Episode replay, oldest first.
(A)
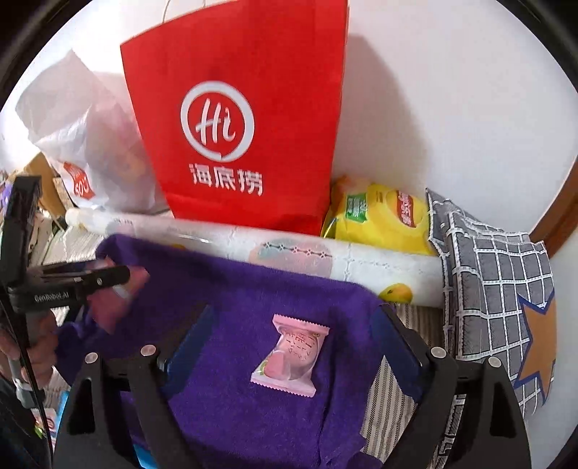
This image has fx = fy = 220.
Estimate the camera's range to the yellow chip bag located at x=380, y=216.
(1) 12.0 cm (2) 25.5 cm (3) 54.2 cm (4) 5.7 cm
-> (2) 25.5 cm
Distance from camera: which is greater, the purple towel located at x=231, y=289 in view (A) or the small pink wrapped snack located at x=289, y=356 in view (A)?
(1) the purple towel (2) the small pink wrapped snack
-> (1) the purple towel
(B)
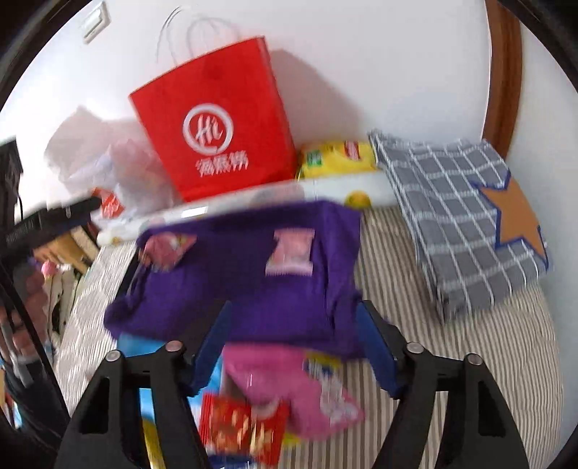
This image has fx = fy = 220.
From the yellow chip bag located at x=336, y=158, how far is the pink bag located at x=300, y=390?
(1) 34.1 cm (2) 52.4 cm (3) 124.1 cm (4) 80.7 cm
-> (1) 34.1 cm
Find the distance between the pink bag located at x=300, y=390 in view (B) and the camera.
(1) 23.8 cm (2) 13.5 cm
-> (2) 13.5 cm
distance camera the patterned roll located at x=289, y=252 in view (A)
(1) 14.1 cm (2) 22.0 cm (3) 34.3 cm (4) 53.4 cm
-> (2) 22.0 cm
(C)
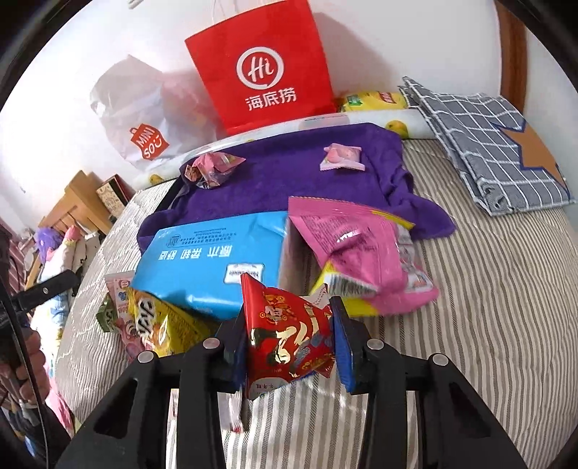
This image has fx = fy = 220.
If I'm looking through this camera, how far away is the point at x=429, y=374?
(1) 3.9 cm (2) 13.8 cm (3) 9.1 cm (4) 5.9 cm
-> (4) 5.9 cm
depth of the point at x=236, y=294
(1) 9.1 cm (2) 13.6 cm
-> (2) 13.6 cm
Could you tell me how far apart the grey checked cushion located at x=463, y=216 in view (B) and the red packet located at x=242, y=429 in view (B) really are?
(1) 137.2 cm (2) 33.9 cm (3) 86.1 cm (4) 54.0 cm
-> (2) 33.9 cm
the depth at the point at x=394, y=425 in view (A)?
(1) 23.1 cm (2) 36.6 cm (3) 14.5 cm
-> (3) 14.5 cm
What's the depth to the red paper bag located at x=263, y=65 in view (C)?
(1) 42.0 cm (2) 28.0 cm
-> (2) 28.0 cm
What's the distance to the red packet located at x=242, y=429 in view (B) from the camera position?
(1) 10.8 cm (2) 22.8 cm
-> (1) 10.8 cm
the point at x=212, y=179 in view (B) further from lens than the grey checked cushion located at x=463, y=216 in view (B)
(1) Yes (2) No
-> (1) Yes
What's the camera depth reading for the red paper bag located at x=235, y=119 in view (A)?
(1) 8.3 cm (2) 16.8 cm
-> (2) 16.8 cm
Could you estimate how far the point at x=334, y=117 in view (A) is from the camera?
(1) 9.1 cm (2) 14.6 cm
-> (2) 14.6 cm
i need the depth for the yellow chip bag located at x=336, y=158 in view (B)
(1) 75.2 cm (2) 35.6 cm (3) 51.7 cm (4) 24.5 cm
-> (2) 35.6 cm
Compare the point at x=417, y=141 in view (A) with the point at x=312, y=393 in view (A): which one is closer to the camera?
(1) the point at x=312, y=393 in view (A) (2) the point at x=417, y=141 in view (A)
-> (1) the point at x=312, y=393 in view (A)
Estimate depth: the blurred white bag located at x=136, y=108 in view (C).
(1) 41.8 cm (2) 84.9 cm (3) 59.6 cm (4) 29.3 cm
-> (4) 29.3 cm
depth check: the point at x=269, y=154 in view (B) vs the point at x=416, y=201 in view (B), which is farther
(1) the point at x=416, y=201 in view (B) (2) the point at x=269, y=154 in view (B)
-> (2) the point at x=269, y=154 in view (B)
